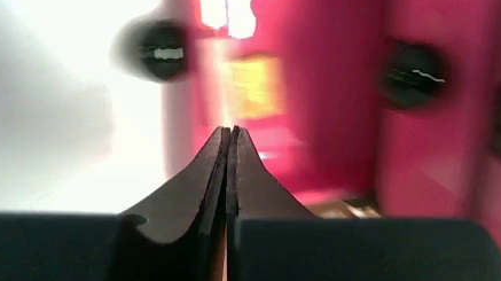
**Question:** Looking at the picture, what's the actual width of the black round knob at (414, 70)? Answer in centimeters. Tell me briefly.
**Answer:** Measured across, the black round knob at (414, 70) comes to 2.4cm.

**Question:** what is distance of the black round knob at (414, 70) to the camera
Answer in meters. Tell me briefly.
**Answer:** From the lens, the black round knob at (414, 70) is about 0.176m away.

